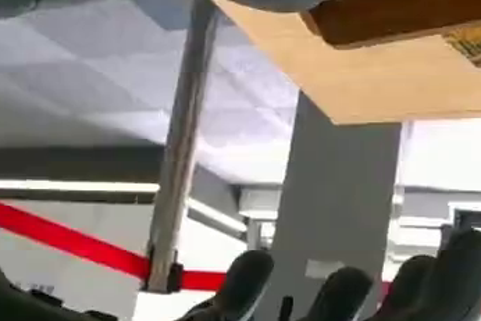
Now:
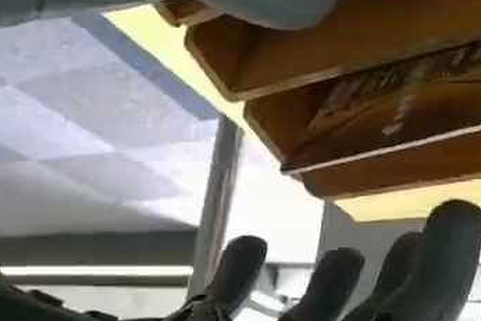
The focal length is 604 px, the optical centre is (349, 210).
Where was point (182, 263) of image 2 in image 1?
[144, 181]
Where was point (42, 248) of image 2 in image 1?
out of view
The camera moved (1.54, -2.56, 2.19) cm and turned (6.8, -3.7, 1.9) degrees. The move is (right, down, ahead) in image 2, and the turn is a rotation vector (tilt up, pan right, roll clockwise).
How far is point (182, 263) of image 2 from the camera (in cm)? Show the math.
Same point in image 1: (144, 181)
Lens distortion: small
Without the rotation = (144, 181) rotated by (-6.8, 3.7, -1.9) degrees = (187, 259)
Disparity in x = 187 − 182 = 5 px, too small to triangulate
Depth by eye ≈ 310.8 cm
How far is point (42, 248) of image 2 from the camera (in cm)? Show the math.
Same point in image 1: out of view, so can't triangulate
Depth by eye ≈ 347.6 cm
